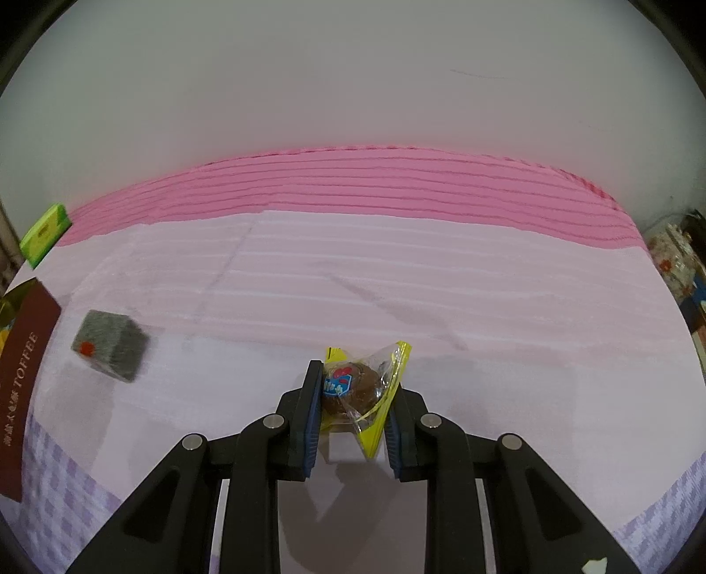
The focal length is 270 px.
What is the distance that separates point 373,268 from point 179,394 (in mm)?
142

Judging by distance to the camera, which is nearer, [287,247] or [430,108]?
[287,247]

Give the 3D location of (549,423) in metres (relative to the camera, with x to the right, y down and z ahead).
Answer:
(0.102, 0.063, 0.102)

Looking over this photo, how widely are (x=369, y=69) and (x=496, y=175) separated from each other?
195 mm

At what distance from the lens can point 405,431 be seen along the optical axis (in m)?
0.07

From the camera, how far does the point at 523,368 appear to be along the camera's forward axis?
12.4 cm

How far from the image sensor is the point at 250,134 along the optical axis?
300 millimetres

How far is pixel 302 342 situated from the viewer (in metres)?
0.14

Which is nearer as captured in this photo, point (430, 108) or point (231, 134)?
point (430, 108)

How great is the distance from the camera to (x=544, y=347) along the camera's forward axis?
5.16 inches

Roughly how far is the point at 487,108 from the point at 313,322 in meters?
0.33

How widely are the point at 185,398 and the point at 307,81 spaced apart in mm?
344

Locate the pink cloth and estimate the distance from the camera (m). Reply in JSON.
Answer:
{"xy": [397, 274], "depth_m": 0.173}

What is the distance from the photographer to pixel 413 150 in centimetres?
29.1

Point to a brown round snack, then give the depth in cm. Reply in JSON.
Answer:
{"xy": [360, 387], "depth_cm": 9.1}

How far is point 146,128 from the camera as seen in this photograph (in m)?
0.27

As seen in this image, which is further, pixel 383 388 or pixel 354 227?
pixel 354 227

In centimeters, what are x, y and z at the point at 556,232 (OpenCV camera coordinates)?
(20.1, -6.6, 20.6)

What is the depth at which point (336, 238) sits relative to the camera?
0.657 feet
